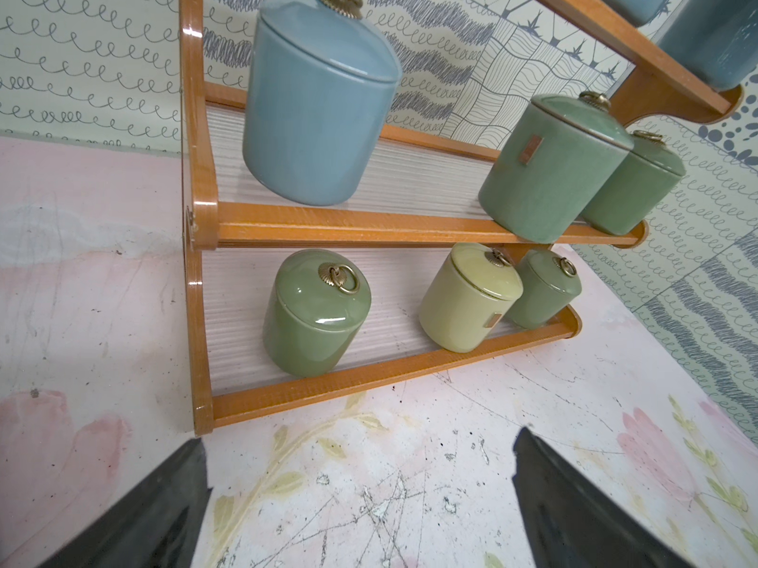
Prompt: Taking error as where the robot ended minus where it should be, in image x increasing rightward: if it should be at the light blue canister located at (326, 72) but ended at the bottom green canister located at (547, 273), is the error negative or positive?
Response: positive

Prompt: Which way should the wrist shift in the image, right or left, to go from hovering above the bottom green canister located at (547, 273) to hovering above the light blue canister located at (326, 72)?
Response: left

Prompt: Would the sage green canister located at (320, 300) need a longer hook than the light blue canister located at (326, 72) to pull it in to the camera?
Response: yes

